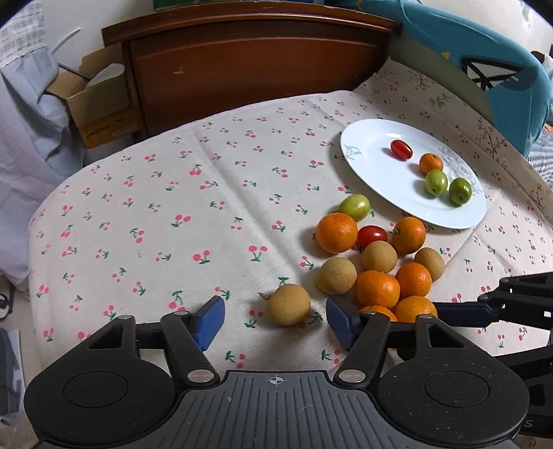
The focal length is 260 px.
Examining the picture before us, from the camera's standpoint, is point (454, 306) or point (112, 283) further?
point (112, 283)

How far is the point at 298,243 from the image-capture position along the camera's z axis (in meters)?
0.208

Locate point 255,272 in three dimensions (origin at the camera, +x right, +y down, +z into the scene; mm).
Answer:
(-16, 25, 190)

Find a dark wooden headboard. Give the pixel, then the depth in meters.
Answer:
(256, 65), 0.331 meters

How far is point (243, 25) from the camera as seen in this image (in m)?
0.268

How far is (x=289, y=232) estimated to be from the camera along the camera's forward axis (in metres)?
0.214

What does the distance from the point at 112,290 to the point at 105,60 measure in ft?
2.261

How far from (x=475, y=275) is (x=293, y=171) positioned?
0.703ft

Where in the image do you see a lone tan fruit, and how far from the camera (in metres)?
(289,305), 0.157 metres

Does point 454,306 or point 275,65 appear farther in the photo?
point 275,65

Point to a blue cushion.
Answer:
[484,58]

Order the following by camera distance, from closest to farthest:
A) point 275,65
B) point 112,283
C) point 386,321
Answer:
point 386,321, point 112,283, point 275,65

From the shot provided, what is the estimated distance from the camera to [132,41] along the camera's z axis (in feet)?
0.727

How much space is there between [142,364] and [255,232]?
0.159 m

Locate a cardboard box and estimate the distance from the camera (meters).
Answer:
(93,100), 0.338 meters

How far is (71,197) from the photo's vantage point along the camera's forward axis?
0.729ft

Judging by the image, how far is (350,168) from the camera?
10.85 inches

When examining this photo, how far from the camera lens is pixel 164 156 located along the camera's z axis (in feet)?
0.873

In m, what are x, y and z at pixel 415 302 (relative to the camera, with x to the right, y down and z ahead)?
(0.093, 0.043, 0.152)

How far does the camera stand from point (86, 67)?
44.1cm

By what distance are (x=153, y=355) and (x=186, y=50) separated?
36.0cm
